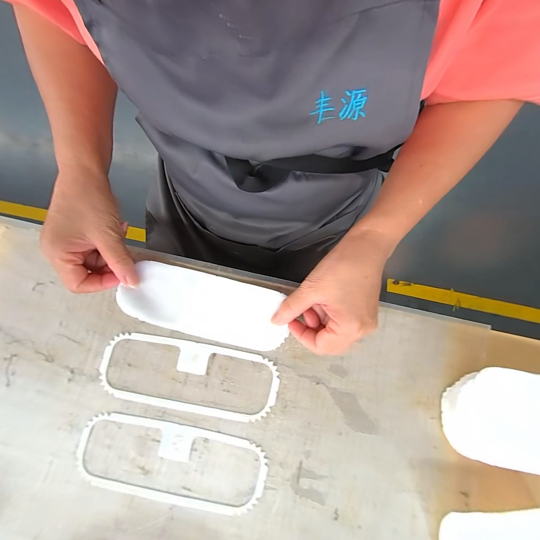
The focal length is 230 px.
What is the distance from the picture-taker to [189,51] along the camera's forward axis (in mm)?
148

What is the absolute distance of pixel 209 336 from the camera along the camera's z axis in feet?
0.860

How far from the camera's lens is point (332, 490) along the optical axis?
0.774 ft

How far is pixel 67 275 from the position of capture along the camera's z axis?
0.732 feet

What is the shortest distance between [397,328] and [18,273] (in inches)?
17.90

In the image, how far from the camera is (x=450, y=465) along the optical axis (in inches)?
9.47

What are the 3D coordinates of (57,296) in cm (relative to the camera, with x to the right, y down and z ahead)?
(-24.9, 3.1, 27.3)

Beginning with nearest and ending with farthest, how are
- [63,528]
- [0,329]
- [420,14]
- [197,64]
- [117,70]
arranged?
[420,14] < [197,64] < [117,70] < [63,528] < [0,329]

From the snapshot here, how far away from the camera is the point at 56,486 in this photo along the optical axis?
233 mm

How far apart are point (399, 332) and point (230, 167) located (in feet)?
0.879

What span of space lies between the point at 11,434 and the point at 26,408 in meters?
0.027

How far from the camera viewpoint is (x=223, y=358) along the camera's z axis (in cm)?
26.1

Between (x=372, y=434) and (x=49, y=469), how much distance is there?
1.093 feet

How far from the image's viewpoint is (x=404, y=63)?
142mm

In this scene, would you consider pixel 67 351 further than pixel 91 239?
Yes

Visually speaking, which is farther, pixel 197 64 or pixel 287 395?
pixel 287 395

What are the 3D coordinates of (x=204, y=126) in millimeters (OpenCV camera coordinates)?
(-57, -124, 201)

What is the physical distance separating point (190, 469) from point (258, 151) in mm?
316

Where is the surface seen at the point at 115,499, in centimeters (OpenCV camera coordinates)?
(-15.3, 22.8, 23.1)

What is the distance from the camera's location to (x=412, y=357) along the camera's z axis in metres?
0.263

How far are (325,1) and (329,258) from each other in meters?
0.166

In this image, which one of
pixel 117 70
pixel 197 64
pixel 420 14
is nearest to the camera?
pixel 420 14

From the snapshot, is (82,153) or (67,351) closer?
(82,153)
